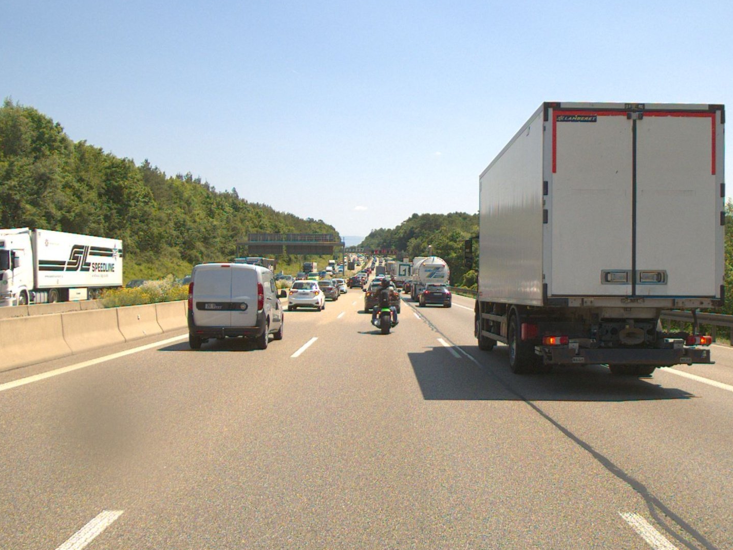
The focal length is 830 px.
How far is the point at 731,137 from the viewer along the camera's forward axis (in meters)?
11.2

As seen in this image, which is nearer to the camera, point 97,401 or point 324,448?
point 324,448

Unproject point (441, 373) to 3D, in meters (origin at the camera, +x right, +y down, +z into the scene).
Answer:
(1.29, 1.61, 14.17)

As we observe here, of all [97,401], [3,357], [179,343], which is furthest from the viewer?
[179,343]

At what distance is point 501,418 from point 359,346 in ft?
34.7

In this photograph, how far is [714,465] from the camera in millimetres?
6941

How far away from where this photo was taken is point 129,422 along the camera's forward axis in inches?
358

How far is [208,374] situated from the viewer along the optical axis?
45.4 feet

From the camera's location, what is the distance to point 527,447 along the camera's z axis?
7713 millimetres

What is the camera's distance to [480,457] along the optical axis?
729 centimetres

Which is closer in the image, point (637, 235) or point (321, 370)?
point (637, 235)

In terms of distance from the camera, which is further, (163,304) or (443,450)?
(163,304)

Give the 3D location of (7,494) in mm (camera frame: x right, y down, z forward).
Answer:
(-2560, 1498, 6029)

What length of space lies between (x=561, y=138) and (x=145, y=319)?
14.6 metres

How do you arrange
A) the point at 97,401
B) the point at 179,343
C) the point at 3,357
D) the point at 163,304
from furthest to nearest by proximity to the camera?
the point at 163,304 → the point at 179,343 → the point at 3,357 → the point at 97,401

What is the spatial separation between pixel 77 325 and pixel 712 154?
12910mm

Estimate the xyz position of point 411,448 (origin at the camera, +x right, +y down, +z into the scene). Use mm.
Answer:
(417, 1536, 7653)

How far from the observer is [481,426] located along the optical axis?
8805 millimetres

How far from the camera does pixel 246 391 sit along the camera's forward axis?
1157 cm

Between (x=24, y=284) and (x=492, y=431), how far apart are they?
1494 inches

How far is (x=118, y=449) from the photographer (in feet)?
25.1

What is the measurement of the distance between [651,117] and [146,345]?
12.9 meters

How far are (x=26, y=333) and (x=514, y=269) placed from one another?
8.79 metres
